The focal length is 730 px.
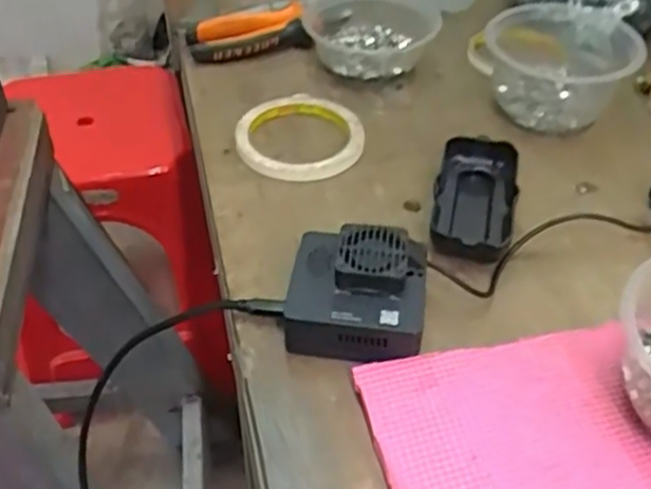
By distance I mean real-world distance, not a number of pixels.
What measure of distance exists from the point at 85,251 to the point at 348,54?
0.358 metres

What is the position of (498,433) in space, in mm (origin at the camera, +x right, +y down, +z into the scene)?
(88, 96, 378)

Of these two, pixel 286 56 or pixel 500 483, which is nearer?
pixel 500 483

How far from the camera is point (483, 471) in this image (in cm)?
36.3

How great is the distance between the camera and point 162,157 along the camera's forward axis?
1077 millimetres

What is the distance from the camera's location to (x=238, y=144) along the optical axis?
1.784 ft

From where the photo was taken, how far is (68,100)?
99.4 centimetres

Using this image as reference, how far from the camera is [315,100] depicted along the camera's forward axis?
0.594 metres

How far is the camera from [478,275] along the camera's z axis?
46.9cm

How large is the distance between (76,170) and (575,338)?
0.831 meters

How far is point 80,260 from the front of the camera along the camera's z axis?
2.572 ft

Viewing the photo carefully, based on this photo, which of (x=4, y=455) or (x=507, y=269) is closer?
(x=507, y=269)

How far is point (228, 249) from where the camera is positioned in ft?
1.575

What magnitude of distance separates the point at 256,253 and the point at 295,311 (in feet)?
0.272

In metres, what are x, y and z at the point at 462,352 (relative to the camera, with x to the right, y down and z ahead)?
(0.076, 0.060, 0.413)

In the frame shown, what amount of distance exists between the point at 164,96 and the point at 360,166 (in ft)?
1.753

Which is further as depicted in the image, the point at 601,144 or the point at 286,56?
the point at 286,56

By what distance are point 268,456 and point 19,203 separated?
1.089 feet

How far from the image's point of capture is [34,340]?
1029 mm

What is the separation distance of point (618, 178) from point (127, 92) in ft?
2.227

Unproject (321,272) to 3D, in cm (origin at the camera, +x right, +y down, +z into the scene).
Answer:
(-0.2, 1.6, 42.7)

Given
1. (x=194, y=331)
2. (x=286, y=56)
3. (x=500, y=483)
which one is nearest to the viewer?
(x=500, y=483)

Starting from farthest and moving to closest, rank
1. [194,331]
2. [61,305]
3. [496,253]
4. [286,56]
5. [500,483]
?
[194,331] > [61,305] > [286,56] > [496,253] > [500,483]
